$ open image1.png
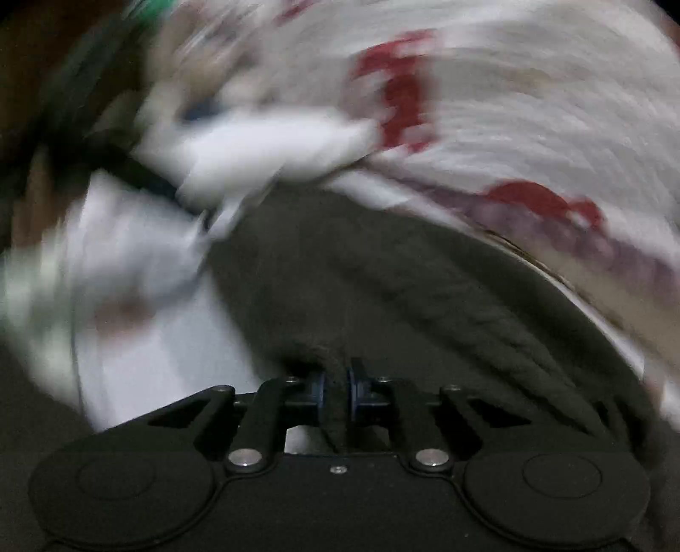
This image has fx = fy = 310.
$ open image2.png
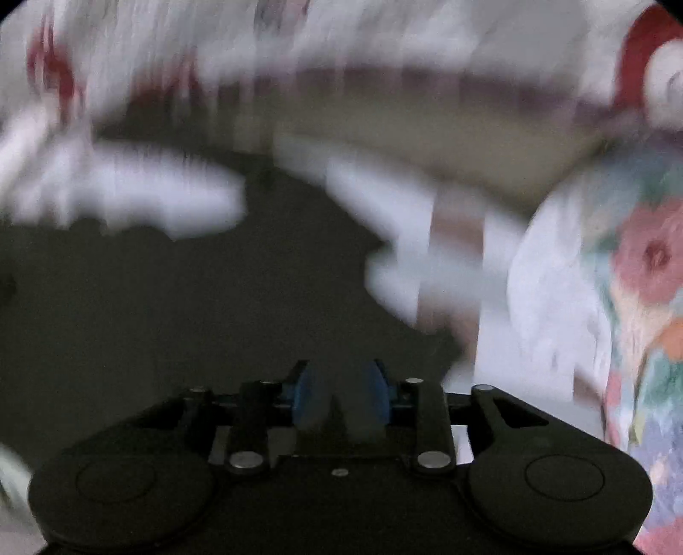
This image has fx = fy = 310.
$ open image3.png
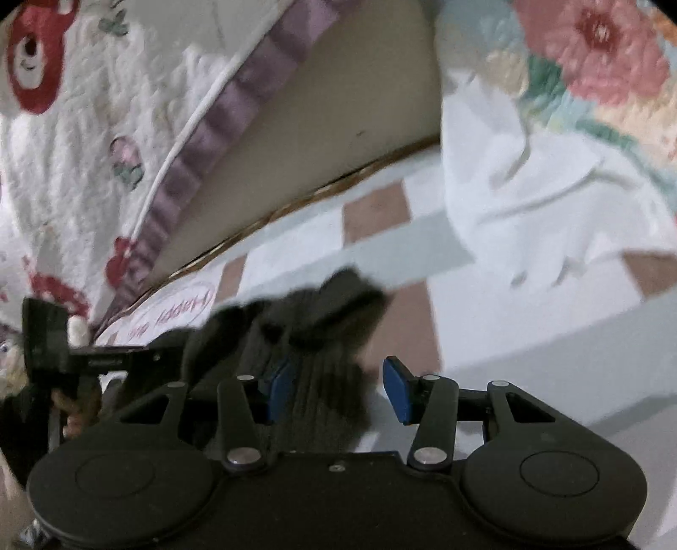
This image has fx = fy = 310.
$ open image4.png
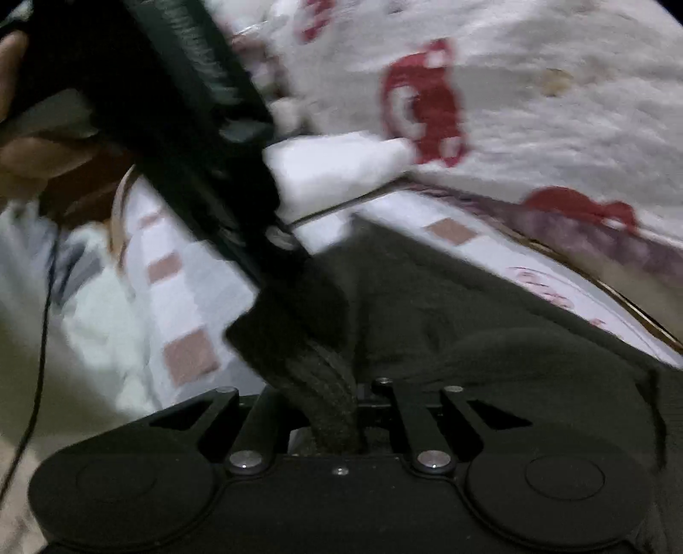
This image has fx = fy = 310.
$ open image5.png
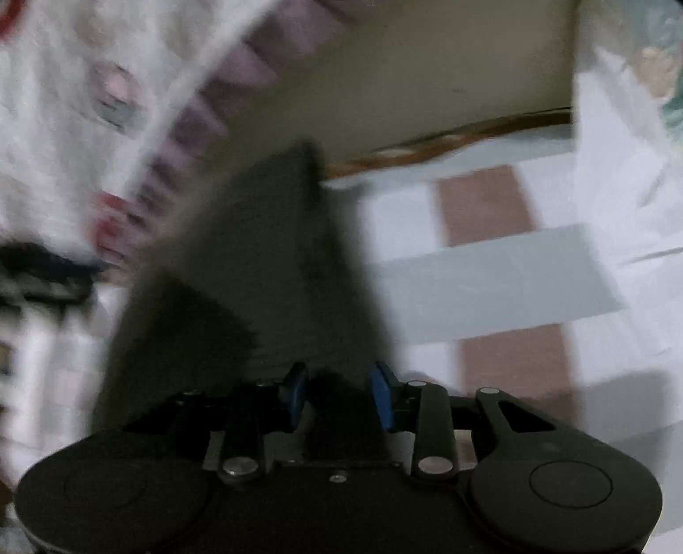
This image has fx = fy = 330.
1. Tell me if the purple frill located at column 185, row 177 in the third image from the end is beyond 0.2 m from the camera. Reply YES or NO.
YES
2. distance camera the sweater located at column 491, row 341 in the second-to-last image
0.23 m
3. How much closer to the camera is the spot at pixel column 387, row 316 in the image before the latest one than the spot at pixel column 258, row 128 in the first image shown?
0.20 m
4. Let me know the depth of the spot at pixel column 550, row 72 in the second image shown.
0.17 m
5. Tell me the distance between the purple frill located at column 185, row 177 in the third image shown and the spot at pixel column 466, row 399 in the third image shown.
0.36 m
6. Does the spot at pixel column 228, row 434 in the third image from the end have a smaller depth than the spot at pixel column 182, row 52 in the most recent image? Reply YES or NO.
YES
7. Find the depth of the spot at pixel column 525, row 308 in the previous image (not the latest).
0.28 m
